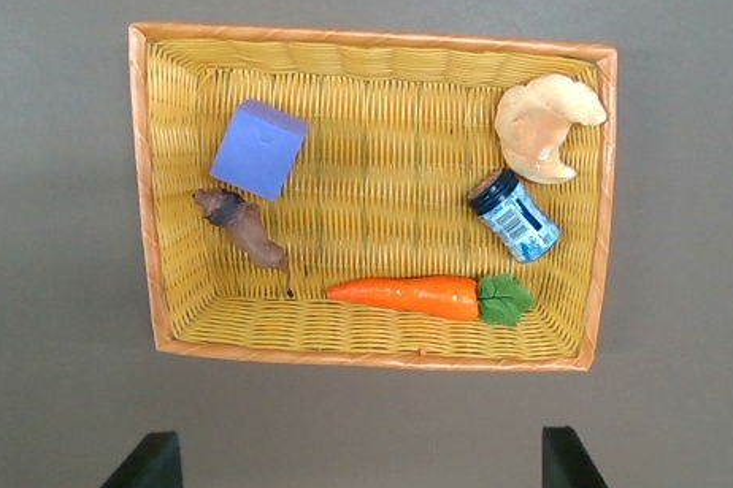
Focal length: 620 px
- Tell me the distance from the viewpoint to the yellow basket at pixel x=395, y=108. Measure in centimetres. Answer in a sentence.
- The yellow basket at pixel x=395, y=108 is at a depth of 55.6 cm.
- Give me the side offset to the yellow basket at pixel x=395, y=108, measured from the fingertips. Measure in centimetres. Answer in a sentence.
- Laterally, the yellow basket at pixel x=395, y=108 lies away from the gripper tips by 0.6 cm right.
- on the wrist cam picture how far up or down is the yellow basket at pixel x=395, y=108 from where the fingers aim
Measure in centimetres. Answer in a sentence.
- The vertical component of the yellow basket at pixel x=395, y=108's offset from the gripper axis, in the wrist image, is 11.0 cm up.
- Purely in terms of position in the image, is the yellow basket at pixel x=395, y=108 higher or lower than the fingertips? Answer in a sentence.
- The yellow basket at pixel x=395, y=108 is higher in the image.
